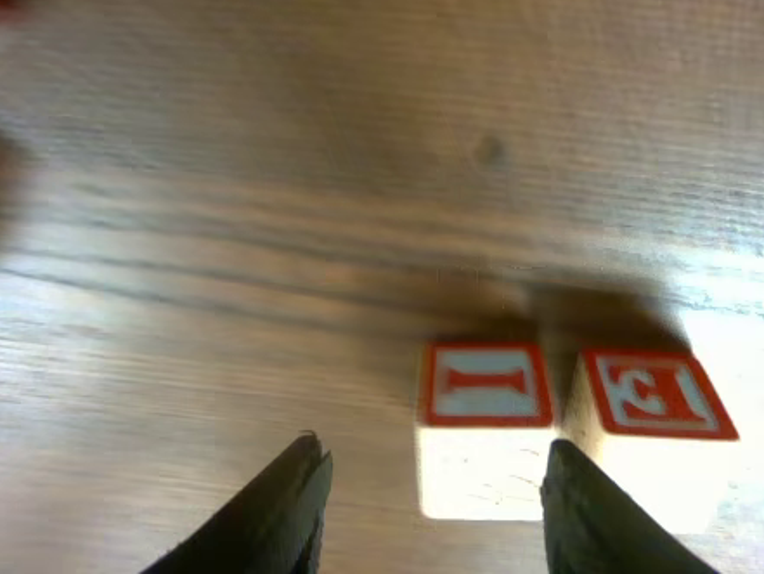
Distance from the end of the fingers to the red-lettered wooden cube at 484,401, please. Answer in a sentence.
The red-lettered wooden cube at 484,401 is 3.3 cm away.

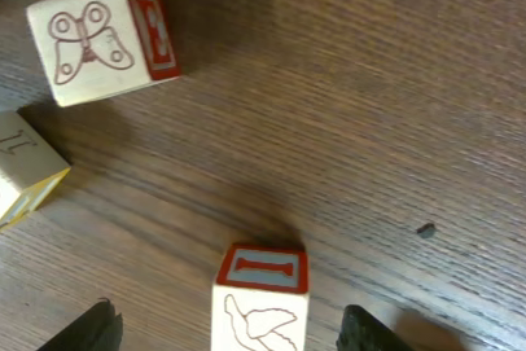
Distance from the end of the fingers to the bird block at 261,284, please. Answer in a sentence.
The bird block at 261,284 is 3.7 cm away.

